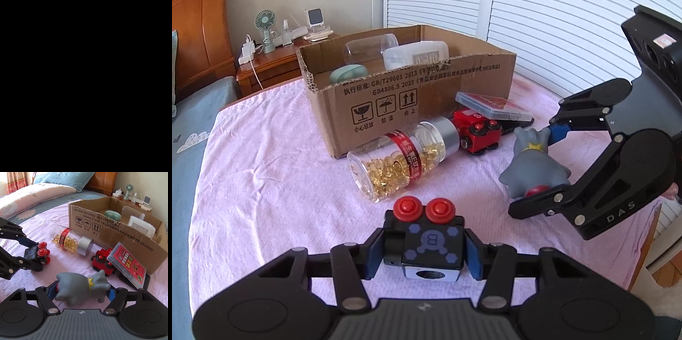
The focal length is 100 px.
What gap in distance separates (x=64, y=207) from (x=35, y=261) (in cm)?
31.5

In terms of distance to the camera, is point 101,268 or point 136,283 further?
point 101,268

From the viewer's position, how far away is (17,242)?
8.84 inches

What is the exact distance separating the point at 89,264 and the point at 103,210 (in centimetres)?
28.0

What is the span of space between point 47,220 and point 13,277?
0.725ft

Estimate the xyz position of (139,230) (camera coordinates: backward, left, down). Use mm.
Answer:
(-236, -160, -75)

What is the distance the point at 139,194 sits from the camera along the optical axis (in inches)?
34.20

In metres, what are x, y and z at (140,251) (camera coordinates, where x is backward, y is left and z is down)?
(-0.168, -0.112, -0.010)

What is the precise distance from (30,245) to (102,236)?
6.25 inches

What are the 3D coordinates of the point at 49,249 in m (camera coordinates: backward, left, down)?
(-0.216, 0.080, -0.016)

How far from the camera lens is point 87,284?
0.376 ft

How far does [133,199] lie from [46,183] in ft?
3.358

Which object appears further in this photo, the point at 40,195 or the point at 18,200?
the point at 40,195

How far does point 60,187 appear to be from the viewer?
0.701 metres

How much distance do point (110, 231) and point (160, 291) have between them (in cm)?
18.4

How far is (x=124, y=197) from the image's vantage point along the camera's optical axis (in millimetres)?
868

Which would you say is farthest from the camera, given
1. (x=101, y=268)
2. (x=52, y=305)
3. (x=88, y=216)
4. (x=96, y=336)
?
(x=88, y=216)

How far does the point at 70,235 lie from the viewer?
0.186m

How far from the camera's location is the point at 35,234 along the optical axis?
0.250 meters

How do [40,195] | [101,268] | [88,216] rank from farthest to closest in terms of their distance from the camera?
[40,195] → [88,216] → [101,268]

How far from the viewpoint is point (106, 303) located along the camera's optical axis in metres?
0.146

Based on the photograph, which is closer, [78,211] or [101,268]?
[101,268]

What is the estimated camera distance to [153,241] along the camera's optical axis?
138 millimetres
